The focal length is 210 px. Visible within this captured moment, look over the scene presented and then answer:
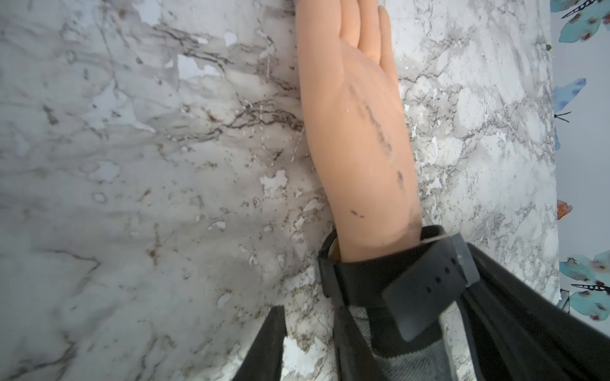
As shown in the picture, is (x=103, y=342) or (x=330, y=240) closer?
(x=103, y=342)

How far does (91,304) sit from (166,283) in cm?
2.3

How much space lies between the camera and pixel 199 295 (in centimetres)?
9.5

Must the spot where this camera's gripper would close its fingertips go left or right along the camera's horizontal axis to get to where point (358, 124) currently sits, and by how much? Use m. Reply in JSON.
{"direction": "right", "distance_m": 0.023}

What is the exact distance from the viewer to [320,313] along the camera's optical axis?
0.423 feet

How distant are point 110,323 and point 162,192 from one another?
0.049 metres

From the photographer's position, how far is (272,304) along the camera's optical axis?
0.371 ft

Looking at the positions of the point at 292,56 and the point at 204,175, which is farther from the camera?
the point at 292,56

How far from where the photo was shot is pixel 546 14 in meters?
0.414

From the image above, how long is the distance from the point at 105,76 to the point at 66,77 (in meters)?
0.011

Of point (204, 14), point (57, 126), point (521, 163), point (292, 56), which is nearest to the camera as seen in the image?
point (57, 126)

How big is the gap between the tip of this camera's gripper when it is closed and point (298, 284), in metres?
0.027

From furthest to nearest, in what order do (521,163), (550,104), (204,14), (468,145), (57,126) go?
(550,104) → (521,163) → (468,145) → (204,14) → (57,126)

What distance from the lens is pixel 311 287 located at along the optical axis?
126 millimetres

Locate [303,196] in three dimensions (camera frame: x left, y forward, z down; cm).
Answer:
(0.2, 12.4, 0.1)

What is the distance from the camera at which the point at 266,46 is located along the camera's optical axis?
113 mm

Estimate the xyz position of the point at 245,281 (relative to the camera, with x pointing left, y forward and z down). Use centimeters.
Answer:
(3.1, 10.6, 4.0)

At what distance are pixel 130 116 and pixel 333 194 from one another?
90mm

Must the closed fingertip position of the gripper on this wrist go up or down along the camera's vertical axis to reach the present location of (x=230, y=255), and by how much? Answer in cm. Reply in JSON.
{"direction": "up", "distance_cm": 2.3}

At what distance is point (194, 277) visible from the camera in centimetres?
9.4

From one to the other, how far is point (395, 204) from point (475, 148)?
0.211 m

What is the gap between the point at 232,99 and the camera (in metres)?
0.103

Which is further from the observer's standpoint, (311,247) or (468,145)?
(468,145)

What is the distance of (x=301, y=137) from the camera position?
0.405 ft

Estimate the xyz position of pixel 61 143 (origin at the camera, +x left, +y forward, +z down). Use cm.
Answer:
(8.5, 7.3, -1.7)

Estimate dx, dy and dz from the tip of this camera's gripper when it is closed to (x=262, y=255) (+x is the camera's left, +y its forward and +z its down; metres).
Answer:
(0.023, 0.015, -0.021)
